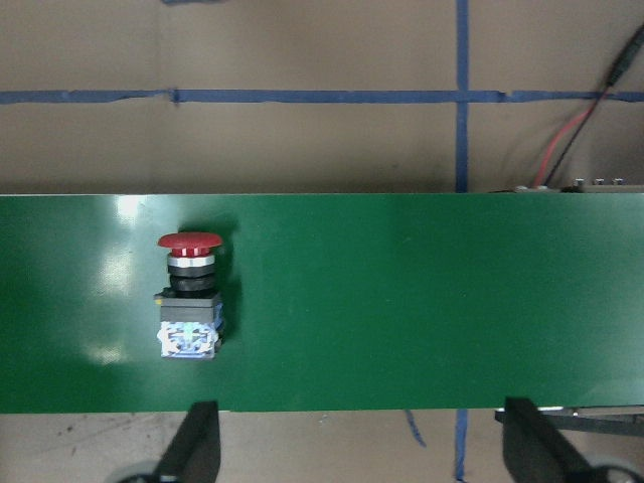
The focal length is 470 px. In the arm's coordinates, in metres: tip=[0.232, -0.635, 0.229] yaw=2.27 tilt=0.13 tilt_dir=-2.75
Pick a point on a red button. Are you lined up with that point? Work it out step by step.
Red button: pixel (188, 244)
Spot straight below the gripper: (333, 328)
Gap right in the picture ≈ -0.090 m
Gap up in the picture ≈ 0.060 m
Picture right, in the arm's axes = (cos(yaw), sin(yaw)) = (cos(2.27), sin(2.27)) = (-0.644, 0.765)
Picture up, in the arm's axes = (-sin(yaw), cos(yaw)) = (-0.765, -0.644)
Move = gap right · picture right + gap up · picture up = -0.090 · (-0.644, 0.765) + 0.060 · (-0.765, -0.644) = (0.012, -0.107) m
Goal = tip + move = (0.232, -0.635) + (0.012, -0.107) = (0.244, -0.742) m
Length of the move = √(0.012² + (-0.107)²) = 0.108 m
Lined up (within 0.02 m)? 0.108 ≥ 0.02, so no
